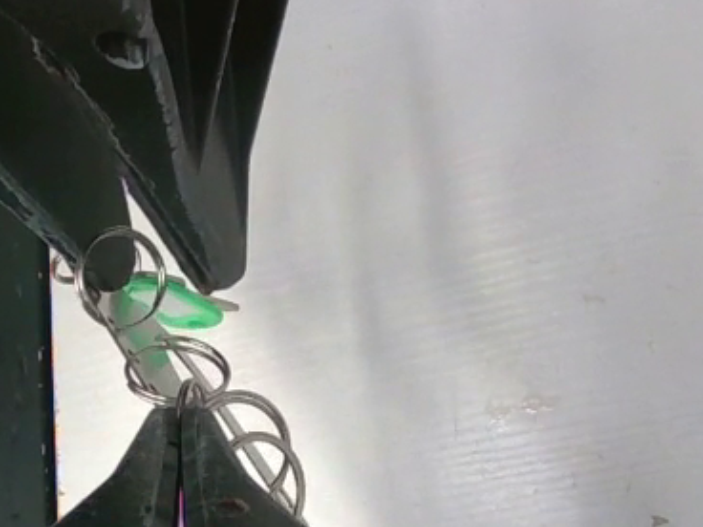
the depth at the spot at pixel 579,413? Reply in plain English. The spot at pixel 579,413 is at a depth of 0.303 metres.
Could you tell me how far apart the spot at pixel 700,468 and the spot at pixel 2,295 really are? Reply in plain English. The real-world distance between the spot at pixel 700,468 and the spot at pixel 2,295 is approximately 0.301 metres.
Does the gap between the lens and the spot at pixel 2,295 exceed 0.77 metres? nope
